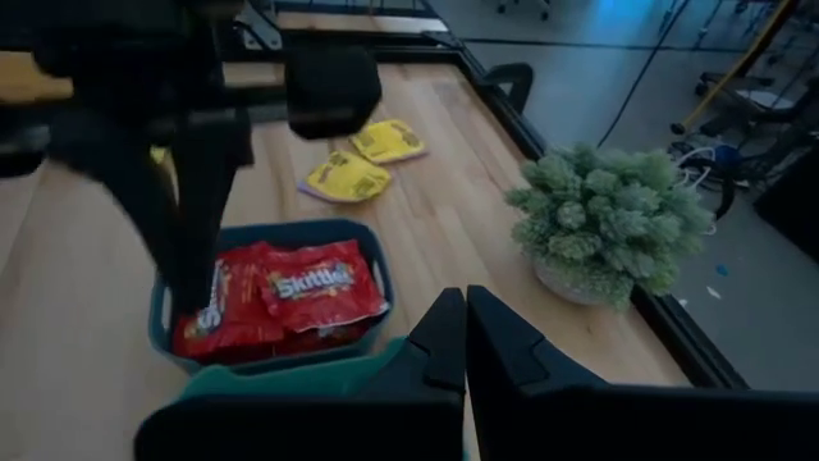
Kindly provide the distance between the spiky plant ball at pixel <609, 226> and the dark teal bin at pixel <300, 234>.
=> Approx. 23.4 centimeters.
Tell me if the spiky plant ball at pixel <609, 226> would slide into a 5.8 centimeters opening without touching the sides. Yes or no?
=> No.
